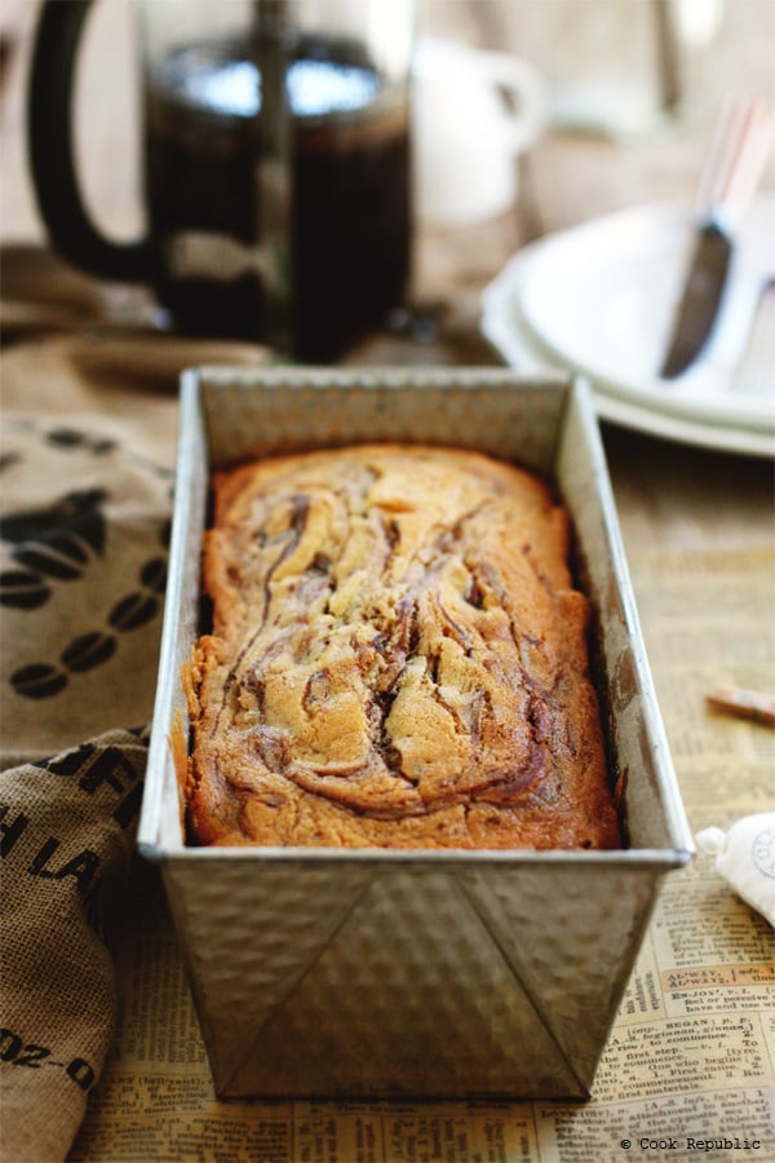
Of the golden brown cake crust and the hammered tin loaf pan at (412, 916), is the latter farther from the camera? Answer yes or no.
no

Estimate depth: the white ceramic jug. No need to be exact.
723 mm

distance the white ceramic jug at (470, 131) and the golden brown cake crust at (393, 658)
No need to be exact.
317 mm

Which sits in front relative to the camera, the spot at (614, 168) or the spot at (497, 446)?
the spot at (497, 446)

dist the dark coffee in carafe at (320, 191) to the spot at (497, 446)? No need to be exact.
133 mm

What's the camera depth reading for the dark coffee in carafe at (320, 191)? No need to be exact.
636 mm

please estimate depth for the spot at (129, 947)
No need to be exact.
473 mm

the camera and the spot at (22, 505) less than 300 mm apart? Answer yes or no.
no

